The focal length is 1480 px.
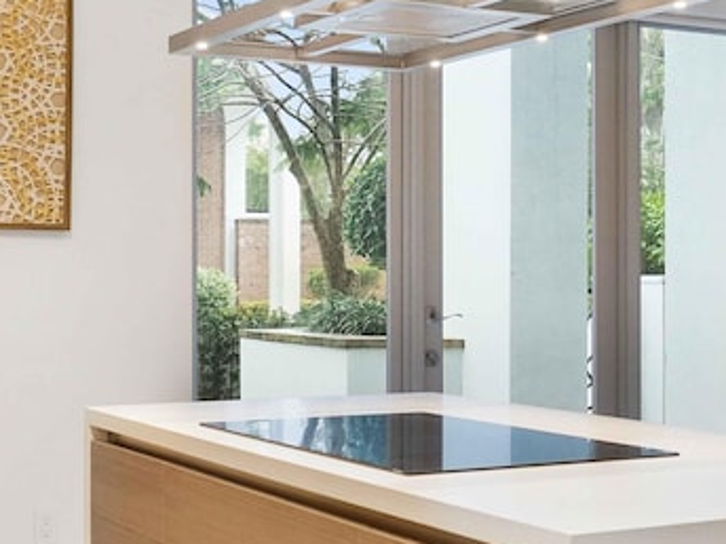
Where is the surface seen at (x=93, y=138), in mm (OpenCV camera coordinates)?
(-805, -402, 4494)

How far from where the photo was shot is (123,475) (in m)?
3.16

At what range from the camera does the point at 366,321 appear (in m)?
4.86

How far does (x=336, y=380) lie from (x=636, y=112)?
1450mm

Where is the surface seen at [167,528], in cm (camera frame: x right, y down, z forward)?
(-38, 50, 291)

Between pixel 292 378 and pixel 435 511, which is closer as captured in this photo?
pixel 435 511

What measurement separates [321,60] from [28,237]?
144 cm

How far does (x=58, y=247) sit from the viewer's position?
4442 millimetres

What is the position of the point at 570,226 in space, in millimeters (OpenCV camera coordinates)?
(726, -159, 5147)

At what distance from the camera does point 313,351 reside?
15.8 ft

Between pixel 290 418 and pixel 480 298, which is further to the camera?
pixel 480 298

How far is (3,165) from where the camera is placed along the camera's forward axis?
436 cm

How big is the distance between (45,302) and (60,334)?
0.10 m

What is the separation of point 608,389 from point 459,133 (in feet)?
3.47

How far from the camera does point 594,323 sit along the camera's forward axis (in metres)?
5.17

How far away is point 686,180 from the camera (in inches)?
213

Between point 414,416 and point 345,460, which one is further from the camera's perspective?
point 414,416

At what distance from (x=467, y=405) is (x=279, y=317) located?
58.8 inches

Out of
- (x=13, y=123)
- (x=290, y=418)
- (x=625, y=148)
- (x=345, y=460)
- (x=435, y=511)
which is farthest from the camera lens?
(x=625, y=148)

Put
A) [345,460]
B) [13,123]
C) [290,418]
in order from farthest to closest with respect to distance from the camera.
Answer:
1. [13,123]
2. [290,418]
3. [345,460]

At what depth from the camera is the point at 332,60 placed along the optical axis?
3336 mm

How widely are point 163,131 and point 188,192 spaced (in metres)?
0.20

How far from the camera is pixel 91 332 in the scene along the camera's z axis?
14.7ft
